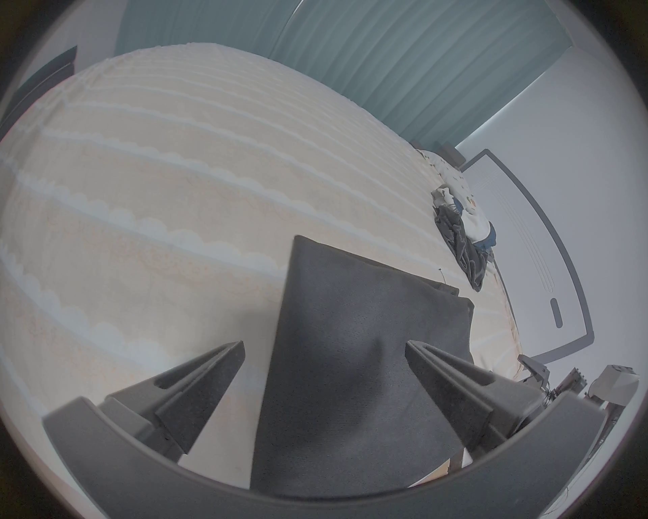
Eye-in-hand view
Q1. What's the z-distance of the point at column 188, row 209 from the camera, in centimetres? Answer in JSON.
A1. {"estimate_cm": 11.2}

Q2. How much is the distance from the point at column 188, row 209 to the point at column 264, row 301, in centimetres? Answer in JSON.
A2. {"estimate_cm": 9.2}

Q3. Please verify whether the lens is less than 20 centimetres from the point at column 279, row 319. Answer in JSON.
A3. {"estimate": true}

